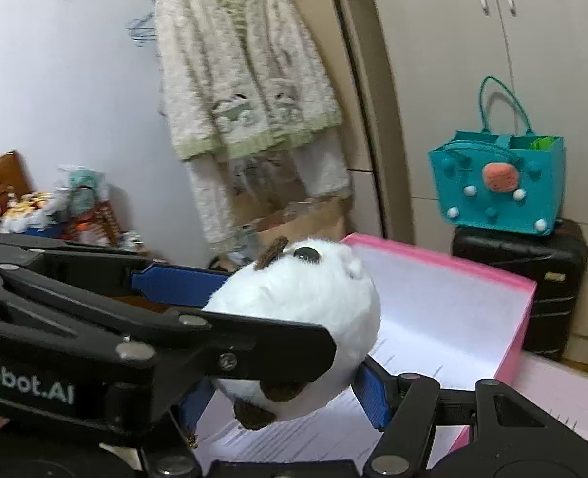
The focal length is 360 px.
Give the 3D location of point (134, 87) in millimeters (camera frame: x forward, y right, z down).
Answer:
(1317, -649, -646)

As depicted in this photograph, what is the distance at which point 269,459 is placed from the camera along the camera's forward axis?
0.893 ft

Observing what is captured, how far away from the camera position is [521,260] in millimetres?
695

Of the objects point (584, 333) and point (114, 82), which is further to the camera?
point (114, 82)

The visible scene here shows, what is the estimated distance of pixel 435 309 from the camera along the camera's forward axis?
0.329m

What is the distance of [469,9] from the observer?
69.0cm

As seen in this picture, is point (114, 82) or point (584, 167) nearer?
point (584, 167)

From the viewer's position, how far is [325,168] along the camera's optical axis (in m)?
1.296

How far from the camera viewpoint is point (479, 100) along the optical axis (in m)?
0.774

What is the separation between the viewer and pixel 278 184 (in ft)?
5.251

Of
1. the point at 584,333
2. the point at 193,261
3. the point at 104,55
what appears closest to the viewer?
the point at 584,333

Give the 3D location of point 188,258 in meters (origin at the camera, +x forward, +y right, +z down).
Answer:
(1.650, -0.492, 0.083)

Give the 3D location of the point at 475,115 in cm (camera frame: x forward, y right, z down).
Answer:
(82.7, 47.0, -33.1)

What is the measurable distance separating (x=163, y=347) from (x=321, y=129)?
114.5cm

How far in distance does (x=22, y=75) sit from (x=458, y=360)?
5.259 ft

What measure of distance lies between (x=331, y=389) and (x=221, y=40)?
1.054m

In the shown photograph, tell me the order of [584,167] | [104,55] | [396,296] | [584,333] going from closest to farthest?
[396,296] < [584,167] < [584,333] < [104,55]

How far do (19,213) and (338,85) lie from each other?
1198 millimetres

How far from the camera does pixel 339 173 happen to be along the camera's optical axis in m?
1.316

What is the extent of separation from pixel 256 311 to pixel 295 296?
0.52 inches

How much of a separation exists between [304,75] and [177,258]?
0.991 m

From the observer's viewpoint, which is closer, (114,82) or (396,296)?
(396,296)

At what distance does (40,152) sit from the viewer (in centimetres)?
115.4
